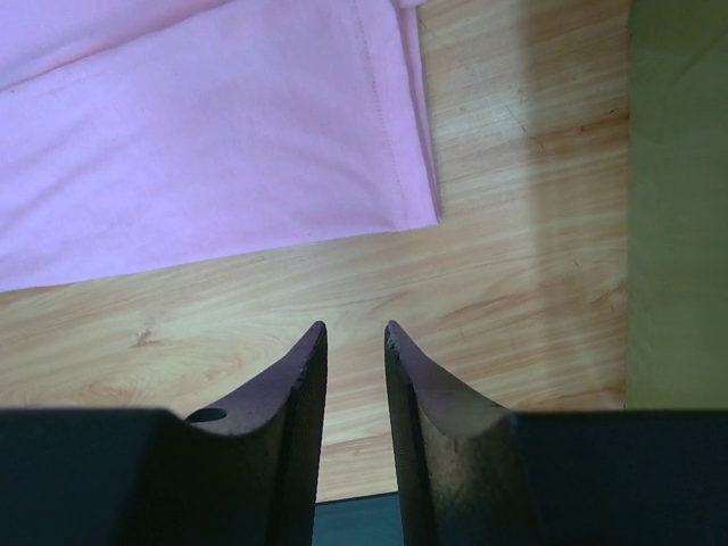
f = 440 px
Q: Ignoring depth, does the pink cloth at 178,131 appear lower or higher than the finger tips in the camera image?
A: higher
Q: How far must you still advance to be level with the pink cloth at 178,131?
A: approx. 128 millimetres
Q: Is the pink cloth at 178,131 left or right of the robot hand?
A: left
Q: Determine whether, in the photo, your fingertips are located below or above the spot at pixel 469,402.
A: above
